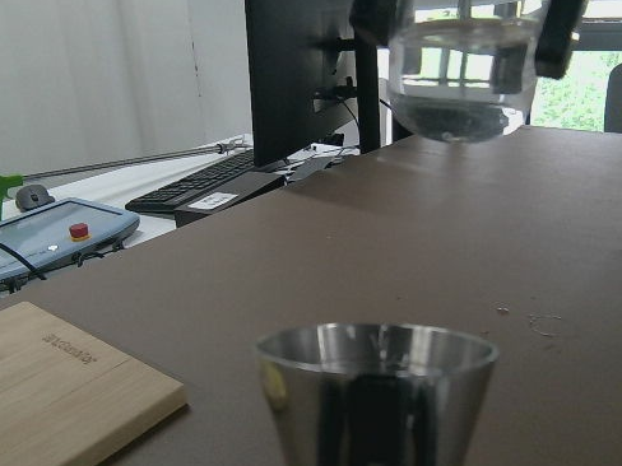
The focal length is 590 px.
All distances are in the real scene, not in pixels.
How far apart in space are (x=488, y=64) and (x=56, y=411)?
38.4cm

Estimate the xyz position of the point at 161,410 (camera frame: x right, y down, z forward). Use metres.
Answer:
(-0.106, 0.126, 0.420)

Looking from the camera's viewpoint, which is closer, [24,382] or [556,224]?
[24,382]

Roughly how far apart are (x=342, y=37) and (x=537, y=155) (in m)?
0.422

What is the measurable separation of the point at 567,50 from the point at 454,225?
604mm

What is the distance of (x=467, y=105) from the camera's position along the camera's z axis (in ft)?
0.522

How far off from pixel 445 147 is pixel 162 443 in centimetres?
84.6

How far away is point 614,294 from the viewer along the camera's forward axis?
1.817ft

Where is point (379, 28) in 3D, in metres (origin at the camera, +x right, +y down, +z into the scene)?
(0.019, -0.056, 0.164)

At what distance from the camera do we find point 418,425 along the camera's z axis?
0.098 metres

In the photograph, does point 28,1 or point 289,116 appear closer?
point 289,116

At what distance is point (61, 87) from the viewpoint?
265.4cm

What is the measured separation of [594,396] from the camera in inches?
16.51

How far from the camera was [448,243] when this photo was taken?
690 mm

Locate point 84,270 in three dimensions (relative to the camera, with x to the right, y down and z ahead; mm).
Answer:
(-258, 43, 678)

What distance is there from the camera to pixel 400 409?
0.094 metres

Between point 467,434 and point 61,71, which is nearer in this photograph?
point 467,434

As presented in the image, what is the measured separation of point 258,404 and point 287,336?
1.042 feet

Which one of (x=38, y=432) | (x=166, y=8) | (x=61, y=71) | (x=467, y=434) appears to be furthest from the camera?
(x=61, y=71)

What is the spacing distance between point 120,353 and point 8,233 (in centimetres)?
67.7

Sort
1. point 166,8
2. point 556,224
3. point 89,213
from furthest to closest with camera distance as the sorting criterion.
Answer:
point 166,8
point 89,213
point 556,224

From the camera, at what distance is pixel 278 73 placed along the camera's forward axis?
3.067 feet

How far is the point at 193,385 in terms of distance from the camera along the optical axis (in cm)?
46.2
